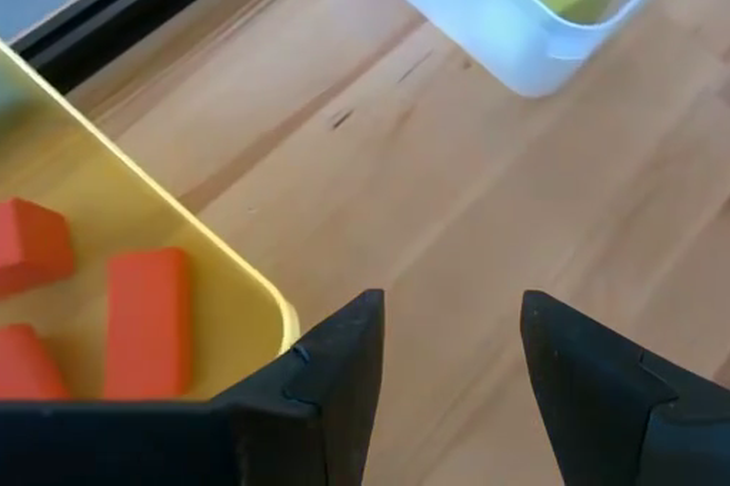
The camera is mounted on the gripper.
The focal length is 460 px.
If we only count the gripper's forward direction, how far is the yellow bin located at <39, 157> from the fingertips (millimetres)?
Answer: approx. 121 mm
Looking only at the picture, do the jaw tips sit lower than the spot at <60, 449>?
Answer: no
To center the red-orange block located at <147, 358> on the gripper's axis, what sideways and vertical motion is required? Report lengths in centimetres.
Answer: 11.8 cm left, 5.4 cm down
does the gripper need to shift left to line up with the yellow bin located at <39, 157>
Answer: yes
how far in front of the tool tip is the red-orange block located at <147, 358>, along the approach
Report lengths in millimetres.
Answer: approx. 58 mm
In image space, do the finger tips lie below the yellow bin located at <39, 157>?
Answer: yes
